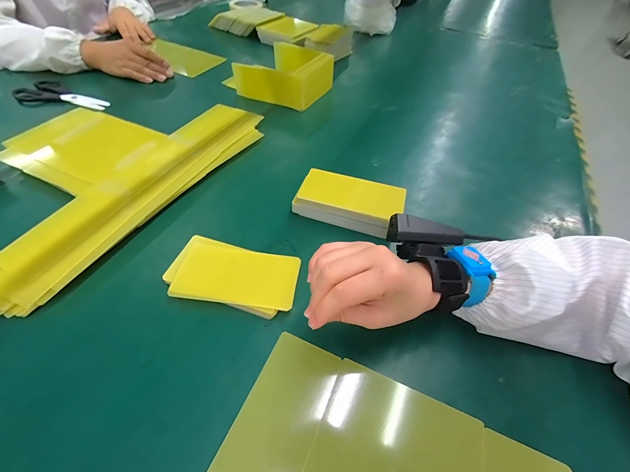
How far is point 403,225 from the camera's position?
27.8 centimetres

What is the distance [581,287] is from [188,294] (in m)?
0.389

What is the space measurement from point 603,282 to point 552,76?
0.767 meters

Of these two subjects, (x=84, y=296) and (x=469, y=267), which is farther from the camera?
(x=84, y=296)

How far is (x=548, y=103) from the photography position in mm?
672

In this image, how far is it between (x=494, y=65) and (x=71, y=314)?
1.122 metres

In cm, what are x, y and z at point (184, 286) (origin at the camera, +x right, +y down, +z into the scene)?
(-14.4, 5.6, 30.7)

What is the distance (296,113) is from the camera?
0.596m

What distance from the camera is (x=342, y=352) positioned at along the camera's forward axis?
28.3 cm

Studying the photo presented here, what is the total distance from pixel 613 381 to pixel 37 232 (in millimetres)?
641

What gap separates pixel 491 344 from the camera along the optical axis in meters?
0.289

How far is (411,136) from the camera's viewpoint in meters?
0.548

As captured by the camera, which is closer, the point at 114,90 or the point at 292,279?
the point at 292,279

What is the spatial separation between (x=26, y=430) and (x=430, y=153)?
2.078 feet

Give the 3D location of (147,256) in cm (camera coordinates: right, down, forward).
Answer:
(-21.2, 2.7, 35.2)

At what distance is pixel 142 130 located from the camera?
0.466 meters

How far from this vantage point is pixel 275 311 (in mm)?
300

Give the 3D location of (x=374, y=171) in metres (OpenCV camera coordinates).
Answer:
(0.104, -0.111, 0.484)

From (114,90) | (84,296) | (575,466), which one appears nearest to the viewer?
(575,466)

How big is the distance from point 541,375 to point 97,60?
0.952m

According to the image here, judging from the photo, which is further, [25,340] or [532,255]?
[25,340]

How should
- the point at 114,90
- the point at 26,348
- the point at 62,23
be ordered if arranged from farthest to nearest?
1. the point at 62,23
2. the point at 114,90
3. the point at 26,348

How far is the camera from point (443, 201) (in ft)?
1.454
